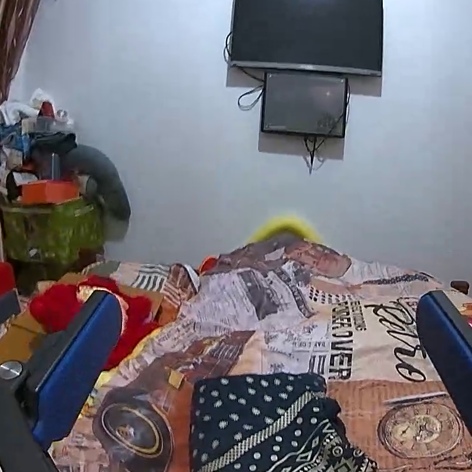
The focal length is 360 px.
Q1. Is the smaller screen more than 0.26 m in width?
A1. Yes.

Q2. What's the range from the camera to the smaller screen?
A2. Depth: 1.7 m.

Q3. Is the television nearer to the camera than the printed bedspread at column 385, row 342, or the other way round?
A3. It's the printed bedspread.

